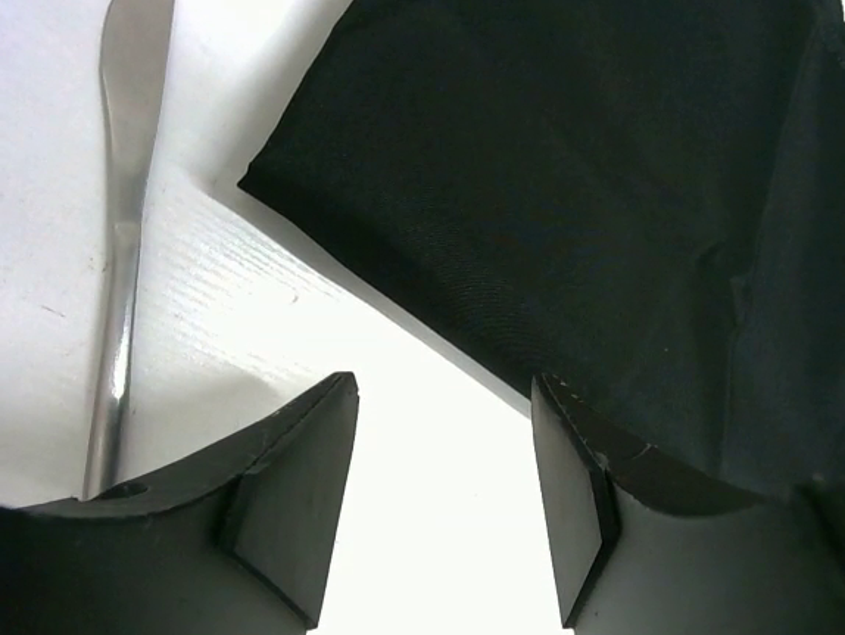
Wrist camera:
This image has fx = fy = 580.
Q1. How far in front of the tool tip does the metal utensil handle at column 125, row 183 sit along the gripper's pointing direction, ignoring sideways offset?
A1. about 4.2 centimetres

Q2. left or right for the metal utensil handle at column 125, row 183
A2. left

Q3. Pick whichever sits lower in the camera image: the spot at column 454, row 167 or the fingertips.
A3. the fingertips

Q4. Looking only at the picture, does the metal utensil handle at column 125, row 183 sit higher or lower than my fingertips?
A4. higher

